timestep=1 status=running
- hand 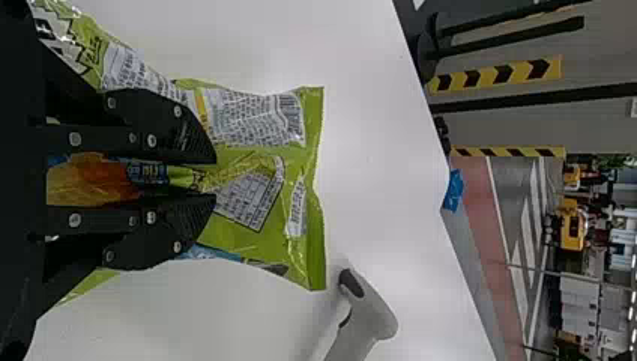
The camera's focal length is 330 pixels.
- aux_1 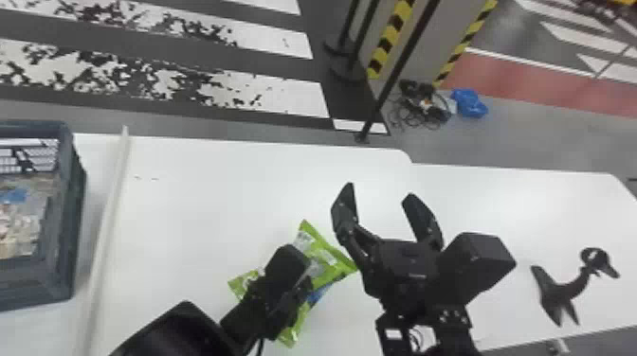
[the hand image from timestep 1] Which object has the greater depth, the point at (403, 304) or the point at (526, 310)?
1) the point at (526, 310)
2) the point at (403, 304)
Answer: 1
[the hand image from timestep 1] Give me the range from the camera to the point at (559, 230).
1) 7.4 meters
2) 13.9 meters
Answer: 1
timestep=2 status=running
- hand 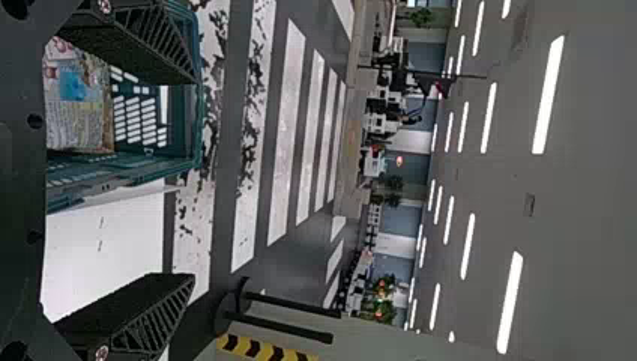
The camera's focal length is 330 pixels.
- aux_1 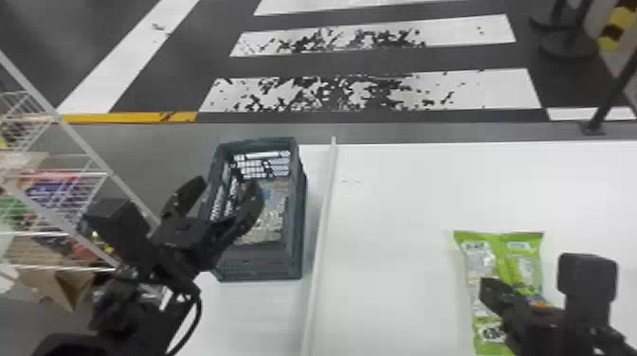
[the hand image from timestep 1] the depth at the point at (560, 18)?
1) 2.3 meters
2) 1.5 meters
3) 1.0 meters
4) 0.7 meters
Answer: 1
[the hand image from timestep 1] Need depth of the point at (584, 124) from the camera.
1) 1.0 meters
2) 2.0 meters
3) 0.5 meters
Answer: 2
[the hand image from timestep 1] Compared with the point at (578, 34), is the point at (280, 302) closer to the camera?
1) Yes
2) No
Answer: 1
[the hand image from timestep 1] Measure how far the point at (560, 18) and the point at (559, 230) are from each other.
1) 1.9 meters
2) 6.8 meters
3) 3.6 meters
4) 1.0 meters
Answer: 2
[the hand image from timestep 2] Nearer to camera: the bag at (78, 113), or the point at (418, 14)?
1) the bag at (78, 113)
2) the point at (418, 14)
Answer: 1
